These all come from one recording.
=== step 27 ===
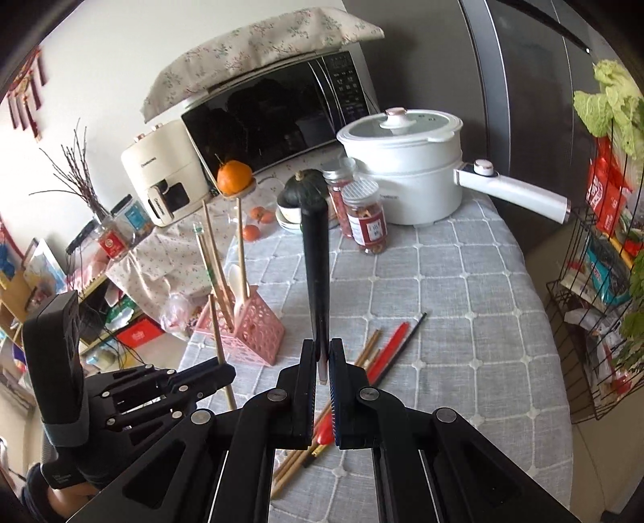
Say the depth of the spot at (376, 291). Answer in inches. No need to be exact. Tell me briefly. 14 inches, roughly.
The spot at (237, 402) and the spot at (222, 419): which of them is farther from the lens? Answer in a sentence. My answer is the spot at (237, 402).
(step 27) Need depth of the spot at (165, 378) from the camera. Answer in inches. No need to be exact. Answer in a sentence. I'd estimate 6 inches.
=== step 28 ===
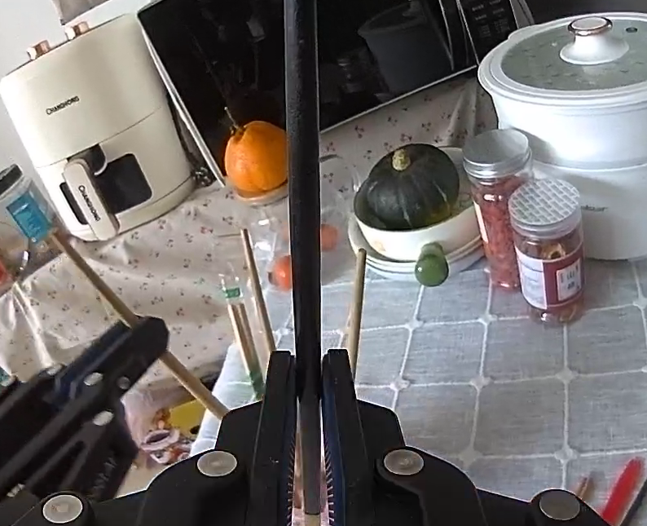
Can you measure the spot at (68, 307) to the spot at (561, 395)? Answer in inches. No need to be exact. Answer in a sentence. My estimate is 27 inches.
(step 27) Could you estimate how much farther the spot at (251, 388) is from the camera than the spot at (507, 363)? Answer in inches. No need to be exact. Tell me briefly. 4 inches farther.
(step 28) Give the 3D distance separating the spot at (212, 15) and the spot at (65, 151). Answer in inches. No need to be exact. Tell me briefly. Approximately 11 inches.
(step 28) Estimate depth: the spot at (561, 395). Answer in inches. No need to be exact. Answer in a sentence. It's 14 inches away.
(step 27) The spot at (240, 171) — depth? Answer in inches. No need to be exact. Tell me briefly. About 18 inches.
